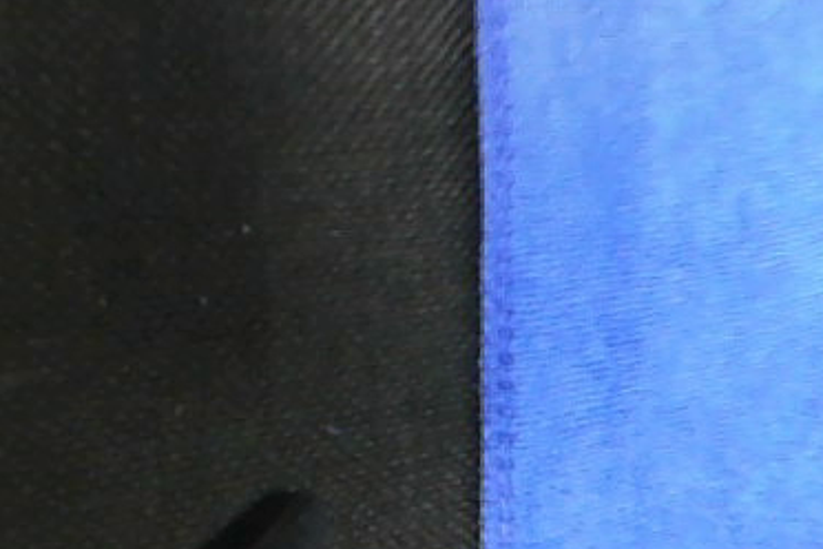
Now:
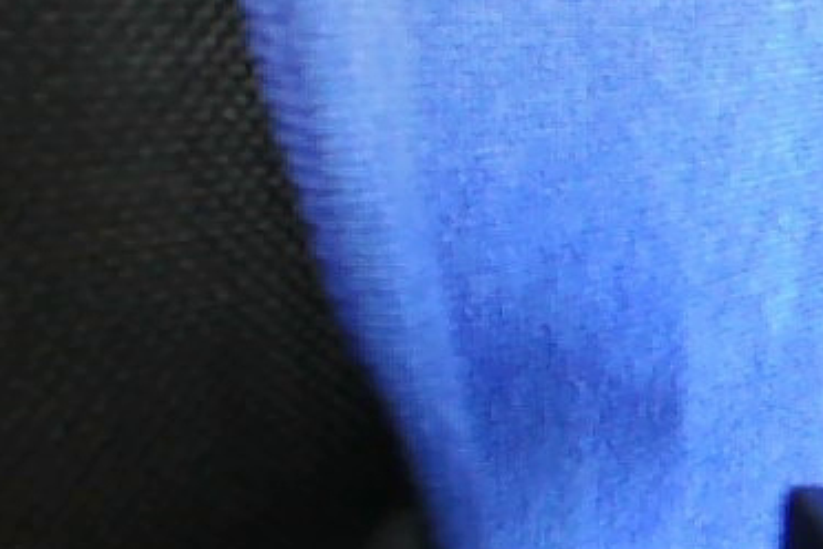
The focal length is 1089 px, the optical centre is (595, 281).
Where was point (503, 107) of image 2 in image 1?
[662, 84]
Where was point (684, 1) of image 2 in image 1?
[791, 14]
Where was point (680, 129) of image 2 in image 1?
[787, 104]
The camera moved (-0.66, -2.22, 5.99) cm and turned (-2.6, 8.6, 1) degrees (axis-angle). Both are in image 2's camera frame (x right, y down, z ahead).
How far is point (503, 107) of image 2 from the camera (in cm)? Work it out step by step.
Match in image 1: (662, 84)
Lens distortion: small
Without the rotation = (662, 84) rotated by (2.6, -8.6, -1) degrees = (494, 32)
Shift in y = 32 - 107 = -75 px
Pixels from centre = 32 - 281 = -249 px
Depth = (focal length * move down - pixels from centre * move ahead) / shift = (1089 * (-2.22) - (-249) * 5.99) / (-75) = (-2417.58 - (-1491.51)) / (-75) = -926.07 / (-75) = 12.3 cm
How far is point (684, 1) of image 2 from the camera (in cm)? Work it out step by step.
Match in image 1: (791, 14)
Lens distortion: small
Without the rotation = (791, 14) rotated by (2.6, -8.6, -1) degrees = (622, -37)
Shift in x = 622 - 684 = -62 px
Pixels from centre = 622 - 595 = 27 px
Depth = (focal length * move right - pixels from centre * move ahead) / shift = (1089 * (-0.66) - 27 * 5.99) / (-62) = (-718.74 - 161.73) / (-62) = -880.47 / (-62) = 14.2 cm
